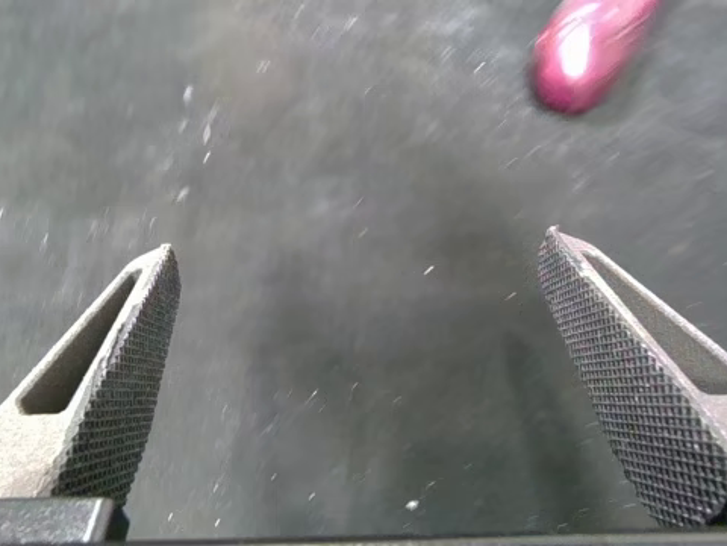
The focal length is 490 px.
the depth at the eggplant at (588, 55)?
A) 14 centimeters B) 23 centimeters
B) 23 centimeters
Which is nearest the camera out of the spot at pixel (645, 199) and the spot at pixel (199, 340)?
A) the spot at pixel (645, 199) B) the spot at pixel (199, 340)
B) the spot at pixel (199, 340)
Roughly how far is the spot at pixel (665, 76) from the eggplant at (588, 55) in the actual scene?
A) 3 centimeters B) 7 centimeters
B) 7 centimeters
Of the spot at pixel (665, 76) and the spot at pixel (559, 343), which lies nearer to the camera?
A) the spot at pixel (559, 343) B) the spot at pixel (665, 76)
A) the spot at pixel (559, 343)
the camera and the spot at pixel (497, 50) more than 60 centimeters apart?
A) No B) Yes
A) No
How far does the spot at pixel (599, 393) lie from the point of view of this shot?
A) 11 centimeters B) 3 centimeters C) 7 centimeters D) 5 centimeters
A) 11 centimeters
At what distance from the camera does the spot at pixel (332, 370) appear?
A) 93 centimeters B) 20 centimeters C) 43 centimeters D) 9 centimeters
B) 20 centimeters
